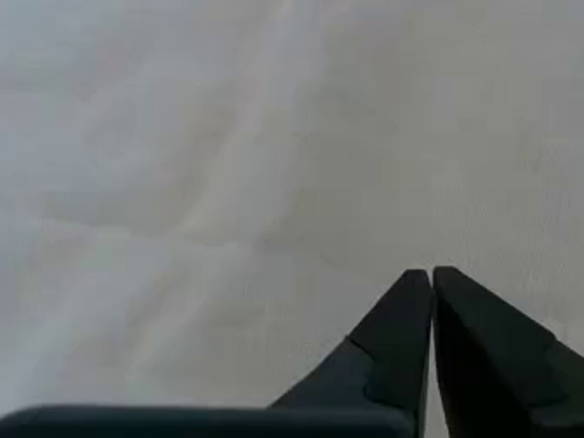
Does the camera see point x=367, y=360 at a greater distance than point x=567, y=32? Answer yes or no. no
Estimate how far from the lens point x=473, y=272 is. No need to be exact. 0.17 m
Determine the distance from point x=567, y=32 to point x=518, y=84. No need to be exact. 0.03 m
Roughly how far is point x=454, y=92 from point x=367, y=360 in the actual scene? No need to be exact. 0.14 m
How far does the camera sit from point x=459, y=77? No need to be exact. 0.18 m
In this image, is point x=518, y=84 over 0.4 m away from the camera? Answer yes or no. no
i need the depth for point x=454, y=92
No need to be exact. 0.18 m
